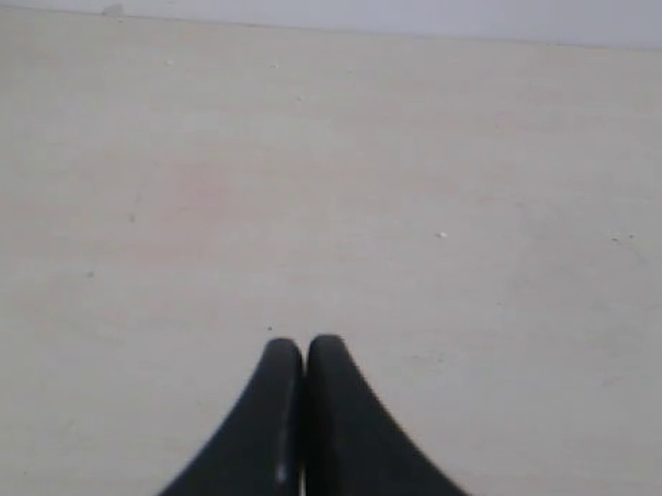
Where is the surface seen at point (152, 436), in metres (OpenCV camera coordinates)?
(-0.079, 0.083, 0.318)

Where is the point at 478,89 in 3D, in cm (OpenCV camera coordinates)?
(12.7, -13.7, 60.4)

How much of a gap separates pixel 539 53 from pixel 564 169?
0.207 metres

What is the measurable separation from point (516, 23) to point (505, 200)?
26.2 cm

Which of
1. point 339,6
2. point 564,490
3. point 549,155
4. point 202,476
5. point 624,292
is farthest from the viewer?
point 339,6

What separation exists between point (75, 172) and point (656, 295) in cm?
37.2

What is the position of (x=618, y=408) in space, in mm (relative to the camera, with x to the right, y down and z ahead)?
(136, 75, 348)

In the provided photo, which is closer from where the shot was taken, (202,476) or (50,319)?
(202,476)

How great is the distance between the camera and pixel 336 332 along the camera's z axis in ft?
1.222

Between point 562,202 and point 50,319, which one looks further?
point 562,202

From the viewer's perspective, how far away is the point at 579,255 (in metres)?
0.436

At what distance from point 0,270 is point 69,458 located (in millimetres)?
137

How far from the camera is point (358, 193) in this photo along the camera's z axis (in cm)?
47.2

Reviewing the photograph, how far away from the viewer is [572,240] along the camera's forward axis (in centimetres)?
44.6

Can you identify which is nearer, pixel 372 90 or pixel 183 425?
pixel 183 425

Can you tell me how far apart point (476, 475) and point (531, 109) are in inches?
14.01

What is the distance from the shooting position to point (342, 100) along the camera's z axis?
0.574m

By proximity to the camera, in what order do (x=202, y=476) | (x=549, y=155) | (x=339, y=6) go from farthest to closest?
(x=339, y=6) → (x=549, y=155) → (x=202, y=476)

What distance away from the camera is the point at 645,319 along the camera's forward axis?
0.396m

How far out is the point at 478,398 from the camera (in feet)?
1.135

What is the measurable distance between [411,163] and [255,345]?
0.671 feet

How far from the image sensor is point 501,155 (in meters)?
0.522

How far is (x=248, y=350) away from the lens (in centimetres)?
35.9
